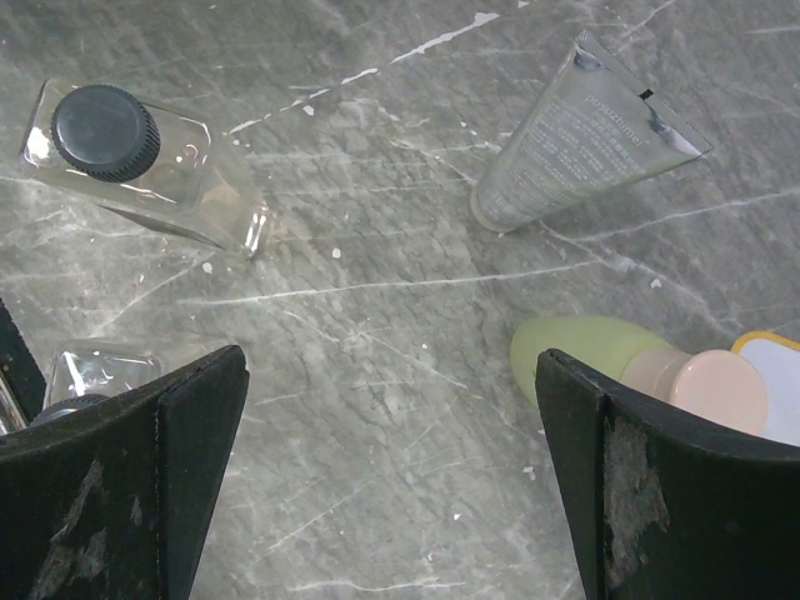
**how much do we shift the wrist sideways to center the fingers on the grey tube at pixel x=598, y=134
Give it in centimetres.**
9.3 cm to the right

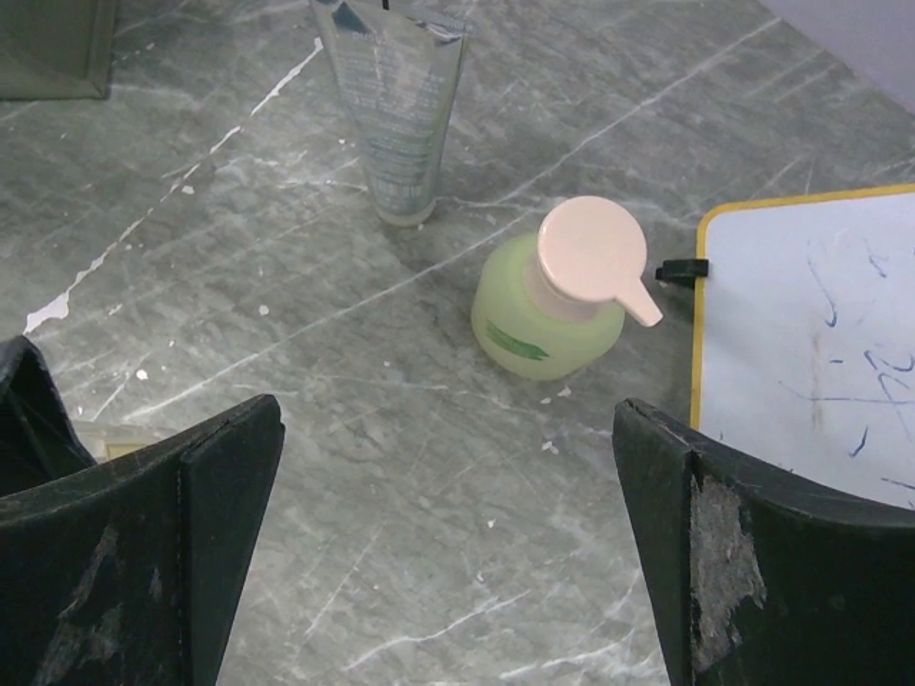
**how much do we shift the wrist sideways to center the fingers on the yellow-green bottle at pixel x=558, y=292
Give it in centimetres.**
4.1 cm to the right

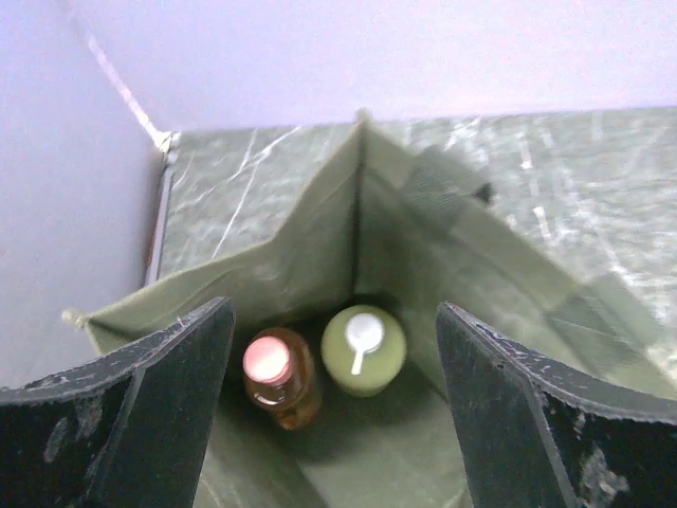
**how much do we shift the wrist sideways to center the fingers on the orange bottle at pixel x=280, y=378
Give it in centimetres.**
4.1 cm to the left

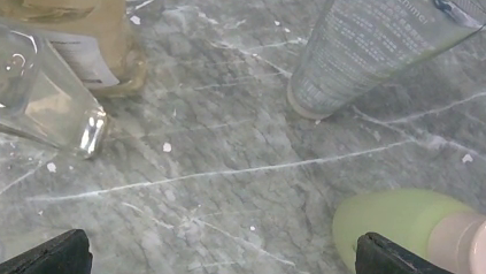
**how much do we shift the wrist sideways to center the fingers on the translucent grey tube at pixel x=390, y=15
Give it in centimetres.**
8.0 cm to the right

